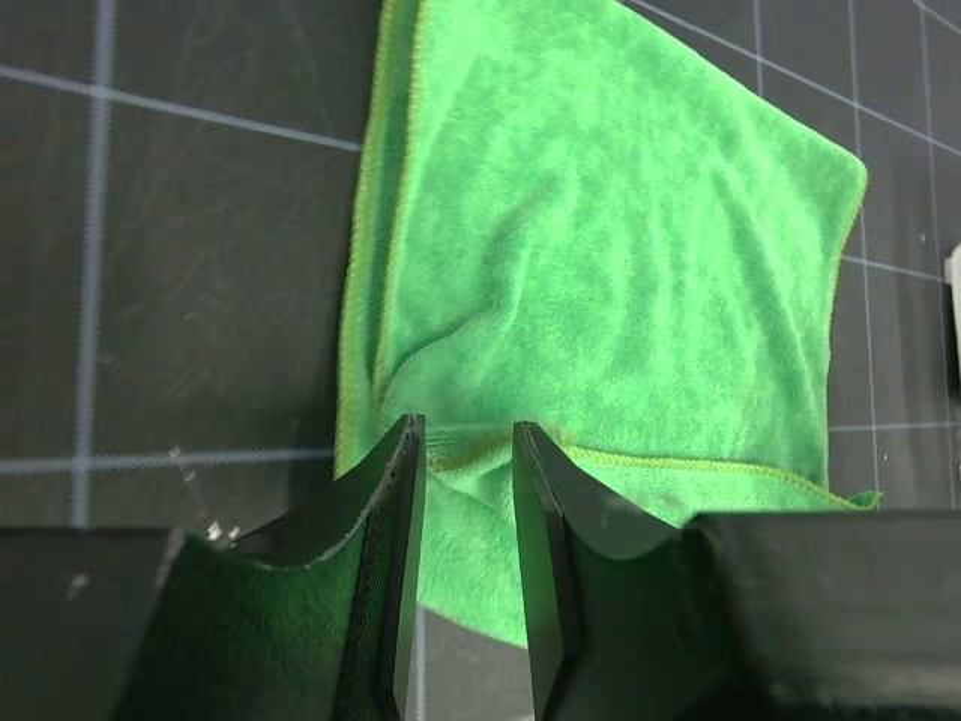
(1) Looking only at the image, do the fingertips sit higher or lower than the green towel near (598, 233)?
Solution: In the image, the fingertips appear lower than the green towel near (598, 233).
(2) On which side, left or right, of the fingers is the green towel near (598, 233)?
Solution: Looks like right.
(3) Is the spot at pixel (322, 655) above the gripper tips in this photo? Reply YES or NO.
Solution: NO.
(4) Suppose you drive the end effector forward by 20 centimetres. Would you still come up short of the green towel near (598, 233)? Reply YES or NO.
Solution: NO
